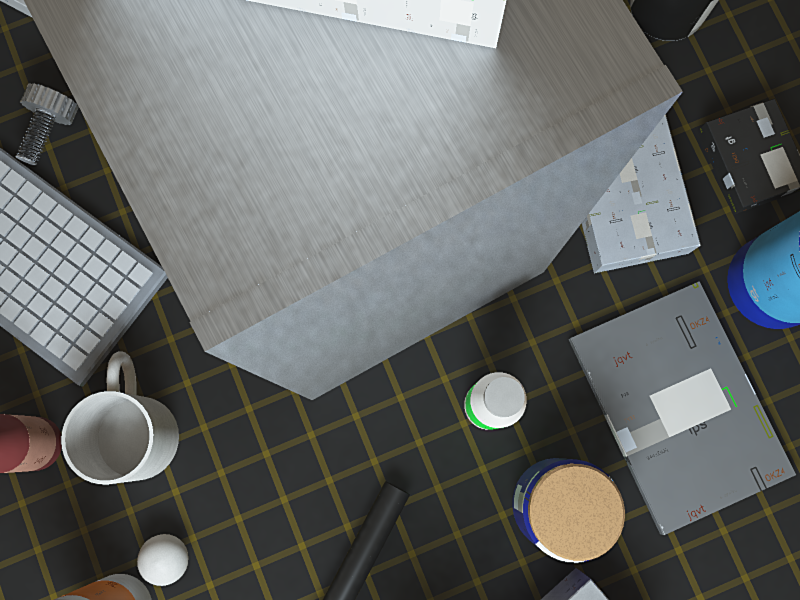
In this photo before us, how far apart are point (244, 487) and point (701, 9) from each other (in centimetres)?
59.4

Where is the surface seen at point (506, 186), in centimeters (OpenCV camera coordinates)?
(4.8, -5.1, 40.2)

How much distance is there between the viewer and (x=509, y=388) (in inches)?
26.65

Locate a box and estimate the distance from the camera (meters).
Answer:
[752, 155], 0.822 meters

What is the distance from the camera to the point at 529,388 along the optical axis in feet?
2.683

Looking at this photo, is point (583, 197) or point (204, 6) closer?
point (204, 6)

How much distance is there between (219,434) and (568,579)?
0.334 meters

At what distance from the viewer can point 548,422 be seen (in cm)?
81.3

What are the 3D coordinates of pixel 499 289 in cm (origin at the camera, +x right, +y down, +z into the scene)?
(8.6, -0.9, 77.5)

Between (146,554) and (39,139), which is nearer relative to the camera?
(146,554)

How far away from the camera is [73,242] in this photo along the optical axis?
0.827 m

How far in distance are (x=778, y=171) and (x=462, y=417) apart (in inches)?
14.38

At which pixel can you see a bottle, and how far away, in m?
(495, 401), 0.676 m

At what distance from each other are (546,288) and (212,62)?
1.589ft

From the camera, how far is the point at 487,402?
2.216 ft

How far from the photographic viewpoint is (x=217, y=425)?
0.816m

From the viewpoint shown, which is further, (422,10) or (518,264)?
(518,264)

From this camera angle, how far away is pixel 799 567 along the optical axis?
0.790 meters

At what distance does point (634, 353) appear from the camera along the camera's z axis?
81.0cm
